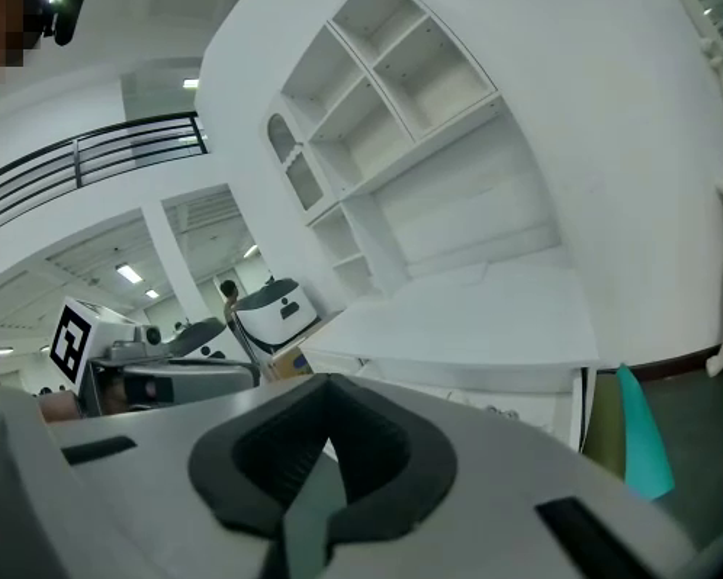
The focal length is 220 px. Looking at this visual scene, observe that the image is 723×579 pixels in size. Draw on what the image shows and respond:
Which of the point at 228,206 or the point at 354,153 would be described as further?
the point at 228,206

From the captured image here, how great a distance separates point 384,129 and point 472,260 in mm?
703

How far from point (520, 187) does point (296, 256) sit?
1606 millimetres

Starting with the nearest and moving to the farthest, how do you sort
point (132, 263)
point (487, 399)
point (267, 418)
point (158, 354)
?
point (267, 418) < point (158, 354) < point (487, 399) < point (132, 263)

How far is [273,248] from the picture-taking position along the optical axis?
201.4 cm

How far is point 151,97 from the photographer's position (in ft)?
6.18

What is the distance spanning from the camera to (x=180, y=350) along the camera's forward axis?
93.6cm

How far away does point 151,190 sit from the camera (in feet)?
4.83

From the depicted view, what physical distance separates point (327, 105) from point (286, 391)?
130.6cm

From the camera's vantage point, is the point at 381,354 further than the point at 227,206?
No

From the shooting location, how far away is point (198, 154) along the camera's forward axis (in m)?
1.87

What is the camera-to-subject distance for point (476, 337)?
0.52 meters

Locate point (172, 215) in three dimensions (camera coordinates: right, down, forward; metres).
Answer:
(-2.433, -0.913, 2.089)

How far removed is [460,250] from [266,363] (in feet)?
3.95

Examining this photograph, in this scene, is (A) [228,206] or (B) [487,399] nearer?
(B) [487,399]

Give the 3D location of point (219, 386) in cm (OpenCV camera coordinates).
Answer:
(-10.3, 7.7, 13.9)

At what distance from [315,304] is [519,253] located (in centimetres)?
157.6

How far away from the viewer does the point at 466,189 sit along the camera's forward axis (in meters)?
0.78

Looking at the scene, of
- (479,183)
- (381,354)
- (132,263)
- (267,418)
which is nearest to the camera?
(267,418)

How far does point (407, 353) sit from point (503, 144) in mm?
776

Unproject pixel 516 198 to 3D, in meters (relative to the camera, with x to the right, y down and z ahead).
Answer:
(0.578, -0.315, 0.691)

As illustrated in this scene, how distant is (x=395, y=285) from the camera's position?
1.07 m

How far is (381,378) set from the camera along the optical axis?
0.72 m
